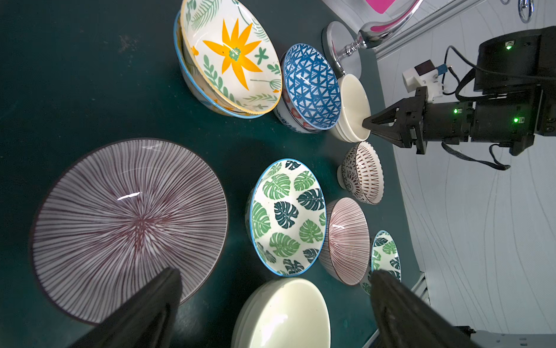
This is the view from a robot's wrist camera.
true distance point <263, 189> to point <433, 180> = 60.7 cm
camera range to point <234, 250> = 23.3 cm
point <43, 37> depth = 15.1 cm
